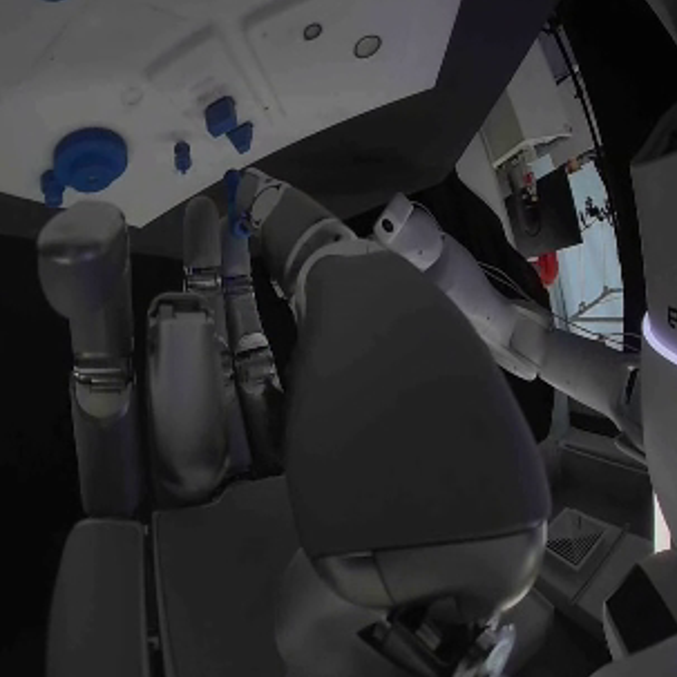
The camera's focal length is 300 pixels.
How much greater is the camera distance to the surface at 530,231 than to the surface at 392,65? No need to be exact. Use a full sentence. Behind the surface at 392,65, at a greater camera distance, sits the surface at 530,231, by 5 ft.
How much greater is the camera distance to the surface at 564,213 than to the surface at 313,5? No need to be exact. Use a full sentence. Behind the surface at 313,5, at a greater camera distance, sits the surface at 564,213, by 4 ft.
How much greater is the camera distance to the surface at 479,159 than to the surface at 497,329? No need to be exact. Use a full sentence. Behind the surface at 497,329, at a greater camera distance, sits the surface at 479,159, by 3 ft.
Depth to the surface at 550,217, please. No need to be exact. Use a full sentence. The surface at 550,217 is at a depth of 5 ft.
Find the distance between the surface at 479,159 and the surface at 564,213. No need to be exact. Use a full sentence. Measured point to point, the surface at 479,159 and the surface at 564,213 are 2 ft apart.
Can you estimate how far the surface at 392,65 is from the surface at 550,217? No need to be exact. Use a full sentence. The real-world distance between the surface at 550,217 and the surface at 392,65 is approximately 6 ft.
